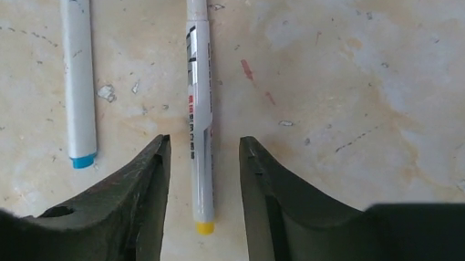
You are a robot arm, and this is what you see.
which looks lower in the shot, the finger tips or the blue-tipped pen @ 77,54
The finger tips are lower in the shot.
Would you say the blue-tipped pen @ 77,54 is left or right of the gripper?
Left, judging by the image.
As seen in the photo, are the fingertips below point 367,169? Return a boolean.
False.
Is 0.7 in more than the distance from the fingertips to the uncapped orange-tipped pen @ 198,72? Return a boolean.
false
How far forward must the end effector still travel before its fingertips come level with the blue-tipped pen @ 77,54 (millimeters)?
Approximately 35 mm.
